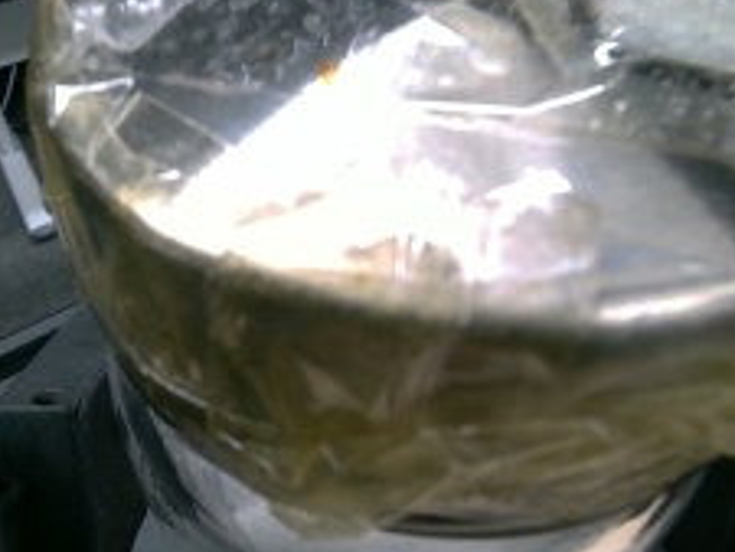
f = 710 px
**Need the farther of the surface at <11, 11> and the surface at <60, 550> from the camera. Answer in a sentence.**
That's the surface at <11, 11>.

**please estimate depth for the surface at <24, 311>
Tell me briefly.**
Approximately 1477 millimeters.

**what's the real distance the surface at <21, 11> to the surface at <60, 550>
Answer in a sentence.**
It's about 2017 millimeters.

